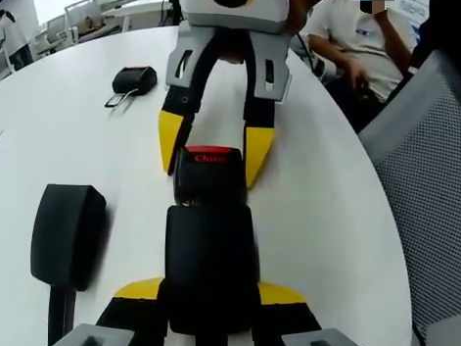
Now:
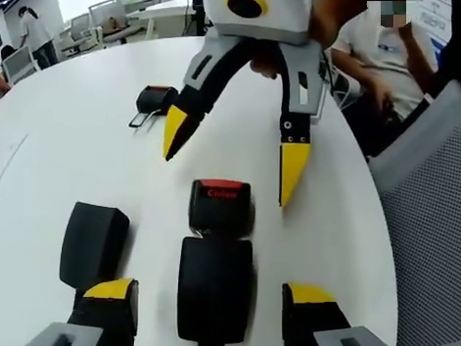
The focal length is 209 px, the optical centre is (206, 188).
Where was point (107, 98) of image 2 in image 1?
[82, 86]
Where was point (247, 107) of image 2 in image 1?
[226, 84]
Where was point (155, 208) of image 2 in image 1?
[134, 185]
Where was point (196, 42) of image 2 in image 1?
[171, 31]
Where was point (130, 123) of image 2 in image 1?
[106, 104]
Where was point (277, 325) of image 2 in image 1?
hidden
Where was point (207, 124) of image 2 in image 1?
hidden
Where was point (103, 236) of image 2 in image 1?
[76, 216]
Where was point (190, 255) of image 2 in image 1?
[177, 224]
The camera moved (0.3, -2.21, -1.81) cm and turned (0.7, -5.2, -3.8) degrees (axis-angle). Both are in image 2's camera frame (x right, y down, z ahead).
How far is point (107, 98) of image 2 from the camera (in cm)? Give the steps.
In image 1: (82, 86)
Lens distortion: too large to triangulate
Depth by eye ≈ 30.9 cm
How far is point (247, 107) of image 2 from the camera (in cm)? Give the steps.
In image 1: (226, 84)
Lens distortion: too large to triangulate
Depth by eye ≈ 27.4 cm
